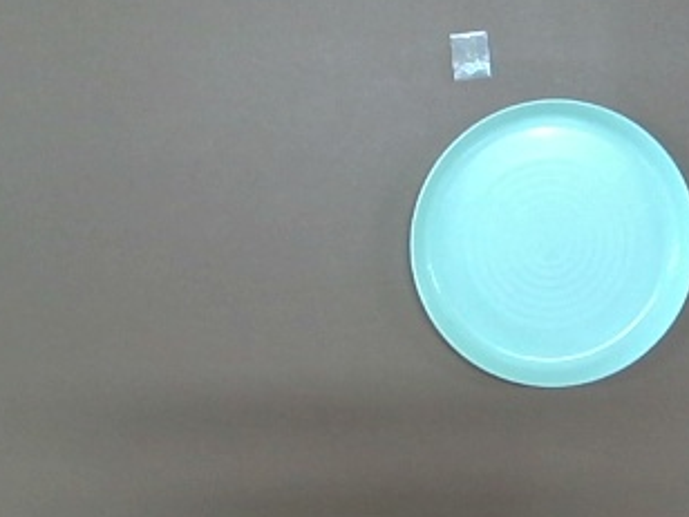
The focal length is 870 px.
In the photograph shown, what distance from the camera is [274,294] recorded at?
0.578m

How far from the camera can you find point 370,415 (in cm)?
58.0

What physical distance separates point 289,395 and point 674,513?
27.3cm

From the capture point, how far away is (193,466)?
59.1 centimetres

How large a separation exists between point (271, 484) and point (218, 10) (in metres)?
0.315

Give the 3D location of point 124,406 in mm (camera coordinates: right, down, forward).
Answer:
(-147, 100, 592)

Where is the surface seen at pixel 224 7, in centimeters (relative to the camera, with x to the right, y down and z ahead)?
(-7.6, -16.0, 56.7)

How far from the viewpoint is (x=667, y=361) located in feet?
1.844

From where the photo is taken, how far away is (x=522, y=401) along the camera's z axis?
571 mm

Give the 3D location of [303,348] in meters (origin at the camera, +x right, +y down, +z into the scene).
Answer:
(-0.027, 0.060, 0.580)

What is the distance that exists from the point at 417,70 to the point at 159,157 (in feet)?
0.579

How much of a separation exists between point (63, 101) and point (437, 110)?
0.243 m

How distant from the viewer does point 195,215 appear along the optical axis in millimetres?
578

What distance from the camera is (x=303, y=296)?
0.577 meters

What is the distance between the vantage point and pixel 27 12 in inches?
22.69

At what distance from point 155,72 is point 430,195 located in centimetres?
19.5

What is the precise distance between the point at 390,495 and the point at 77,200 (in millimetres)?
286

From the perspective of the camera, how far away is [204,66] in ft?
1.871
